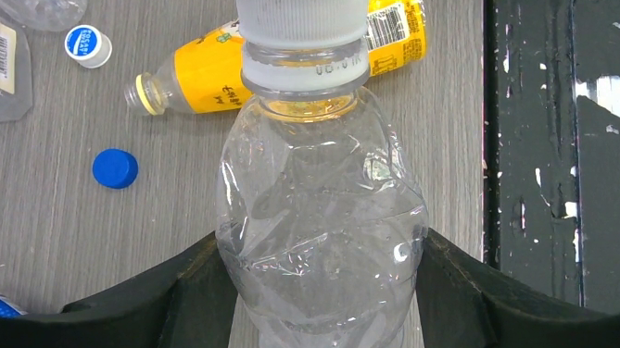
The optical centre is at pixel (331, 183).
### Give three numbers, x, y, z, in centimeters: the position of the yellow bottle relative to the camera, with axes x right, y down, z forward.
[-9.1, -6.6, 27.0]

